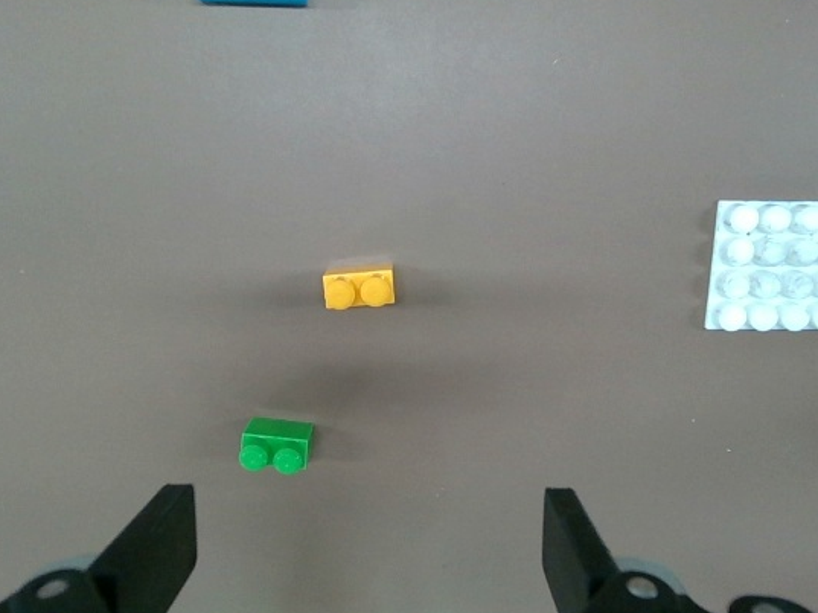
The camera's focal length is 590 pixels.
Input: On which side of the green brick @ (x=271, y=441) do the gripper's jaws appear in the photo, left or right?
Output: Right
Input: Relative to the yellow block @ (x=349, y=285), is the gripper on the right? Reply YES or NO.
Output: YES
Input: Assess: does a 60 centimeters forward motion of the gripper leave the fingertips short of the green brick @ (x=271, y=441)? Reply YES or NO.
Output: NO
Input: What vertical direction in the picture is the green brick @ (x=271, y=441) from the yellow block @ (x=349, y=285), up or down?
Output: Down
